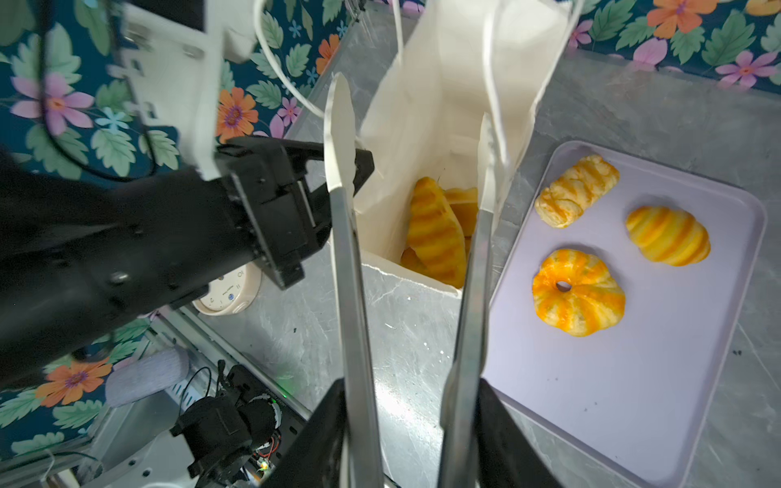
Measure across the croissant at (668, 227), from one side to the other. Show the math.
Physical size ≈ 6.6 cm
Edges: (663, 262), (672, 209)
Size in the image = √((672 − 663)² + (262 − 209)²) = 54 px
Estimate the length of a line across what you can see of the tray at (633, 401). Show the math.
Physical size ≈ 38.8 cm
Edges: (571, 443), (663, 165)
Size in the image = √((663 − 571)² + (443 − 165)²) = 293 px
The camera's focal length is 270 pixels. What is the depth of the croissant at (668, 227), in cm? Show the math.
Distance from the camera = focal length × physical size ÷ size in the image = 270 × 6.6 ÷ 54 = 33.0 cm
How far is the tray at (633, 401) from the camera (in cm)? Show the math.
Distance from the camera = focal length × physical size ÷ size in the image = 270 × 38.8 ÷ 293 = 35.8 cm
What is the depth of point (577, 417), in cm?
36.0
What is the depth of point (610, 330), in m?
0.373
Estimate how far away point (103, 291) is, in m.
0.108
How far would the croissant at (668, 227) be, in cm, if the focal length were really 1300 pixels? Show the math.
Distance from the camera = focal length × physical size ÷ size in the image = 1300 × 6.6 ÷ 54 = 158.9 cm
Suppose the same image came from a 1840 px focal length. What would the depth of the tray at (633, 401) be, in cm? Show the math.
Distance from the camera = focal length × physical size ÷ size in the image = 1840 × 38.8 ÷ 293 = 243.7 cm
